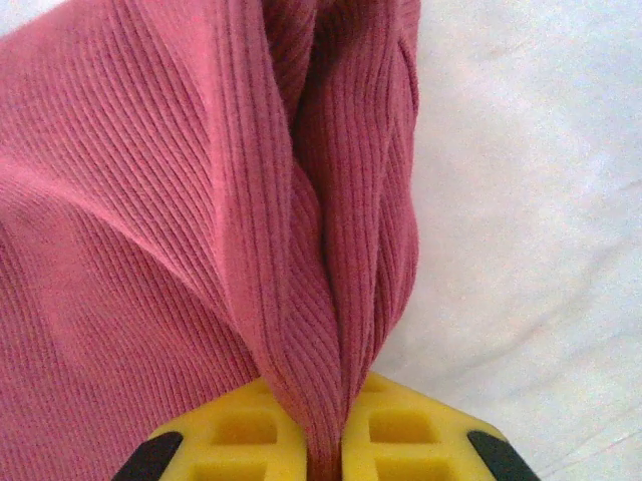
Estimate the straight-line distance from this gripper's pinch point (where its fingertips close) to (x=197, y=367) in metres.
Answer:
0.038

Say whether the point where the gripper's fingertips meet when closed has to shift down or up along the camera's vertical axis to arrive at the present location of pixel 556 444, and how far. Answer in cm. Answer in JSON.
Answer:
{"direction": "down", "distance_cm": 2.6}

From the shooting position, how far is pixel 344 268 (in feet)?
0.238

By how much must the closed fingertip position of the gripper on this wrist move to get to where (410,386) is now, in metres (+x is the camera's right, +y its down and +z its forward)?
(0.026, 0.007, 0.020)

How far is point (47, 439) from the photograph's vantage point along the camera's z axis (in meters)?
0.120

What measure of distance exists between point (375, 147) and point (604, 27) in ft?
0.251

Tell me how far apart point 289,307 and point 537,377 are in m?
0.087

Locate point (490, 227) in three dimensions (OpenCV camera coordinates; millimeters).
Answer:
(47, -4, 106)

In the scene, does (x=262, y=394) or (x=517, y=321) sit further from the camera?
(x=517, y=321)

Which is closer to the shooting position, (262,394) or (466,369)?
(262,394)

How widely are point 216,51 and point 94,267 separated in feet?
0.242

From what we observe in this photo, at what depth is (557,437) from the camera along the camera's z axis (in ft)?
0.384

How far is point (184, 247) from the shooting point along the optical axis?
91 millimetres

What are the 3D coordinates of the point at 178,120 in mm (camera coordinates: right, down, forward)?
(-30, -26, 85)

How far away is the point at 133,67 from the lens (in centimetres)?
8.4

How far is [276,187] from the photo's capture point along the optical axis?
65mm

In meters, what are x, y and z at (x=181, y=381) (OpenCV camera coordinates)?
(-0.038, 0.040, 0.111)

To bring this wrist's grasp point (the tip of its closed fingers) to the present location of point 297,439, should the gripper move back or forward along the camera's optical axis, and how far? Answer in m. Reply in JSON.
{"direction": "back", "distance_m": 0.030}

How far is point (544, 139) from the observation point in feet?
0.338

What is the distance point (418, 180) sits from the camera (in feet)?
0.341

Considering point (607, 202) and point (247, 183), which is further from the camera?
point (607, 202)

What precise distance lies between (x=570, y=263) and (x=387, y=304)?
0.208 feet

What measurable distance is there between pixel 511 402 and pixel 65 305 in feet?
0.436

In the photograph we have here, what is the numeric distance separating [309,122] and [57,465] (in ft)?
0.426

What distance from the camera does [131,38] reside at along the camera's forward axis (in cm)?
8.2
